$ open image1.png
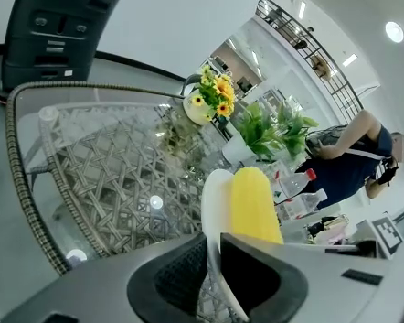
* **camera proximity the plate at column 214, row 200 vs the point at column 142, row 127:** plate at column 214, row 200
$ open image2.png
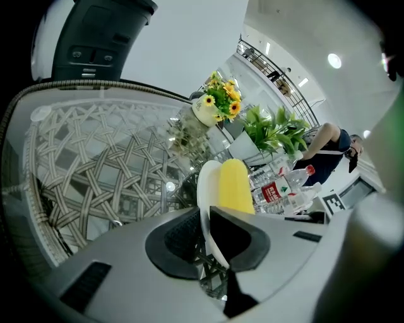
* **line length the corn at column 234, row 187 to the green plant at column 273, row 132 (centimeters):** 28
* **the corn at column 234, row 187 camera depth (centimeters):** 13
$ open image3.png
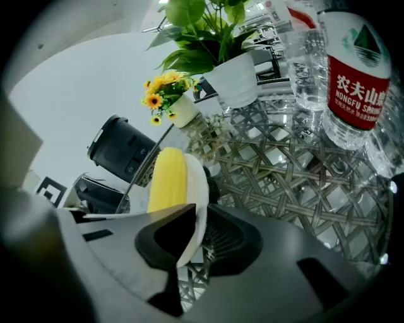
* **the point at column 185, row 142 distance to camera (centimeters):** 26
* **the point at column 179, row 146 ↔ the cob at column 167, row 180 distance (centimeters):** 15
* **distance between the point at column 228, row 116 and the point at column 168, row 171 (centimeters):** 18
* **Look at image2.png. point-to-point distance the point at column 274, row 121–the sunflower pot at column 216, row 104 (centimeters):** 20
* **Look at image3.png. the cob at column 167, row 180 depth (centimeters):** 13
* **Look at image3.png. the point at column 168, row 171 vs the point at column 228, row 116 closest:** point at column 168, row 171
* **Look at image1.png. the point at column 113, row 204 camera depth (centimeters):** 17
